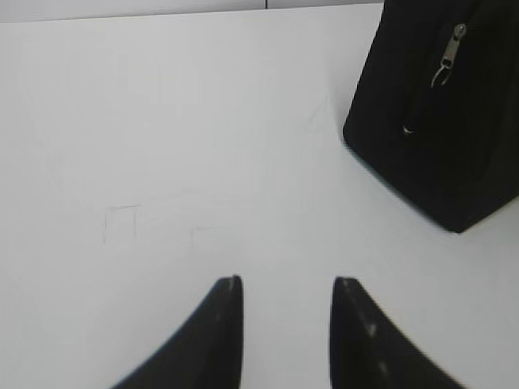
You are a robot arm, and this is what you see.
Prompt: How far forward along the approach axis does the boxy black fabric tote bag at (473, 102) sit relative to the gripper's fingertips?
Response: 0.241 m

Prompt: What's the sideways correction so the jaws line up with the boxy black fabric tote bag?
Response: right: 0.132 m

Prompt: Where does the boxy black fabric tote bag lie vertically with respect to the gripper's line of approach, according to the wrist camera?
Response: up: 0.005 m

